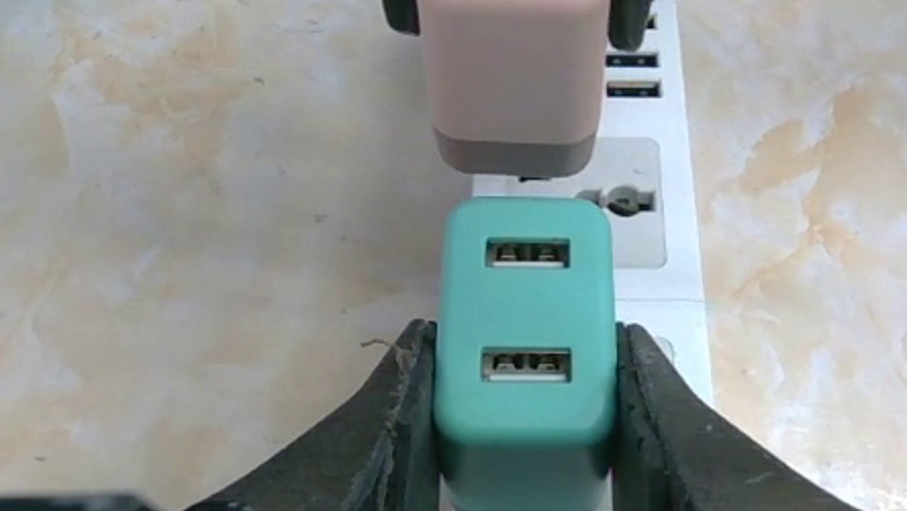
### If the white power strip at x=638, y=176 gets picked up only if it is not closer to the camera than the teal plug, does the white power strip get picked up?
Yes.

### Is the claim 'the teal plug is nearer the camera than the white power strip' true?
Yes.

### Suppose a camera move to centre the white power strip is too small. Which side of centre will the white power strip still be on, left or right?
Right.

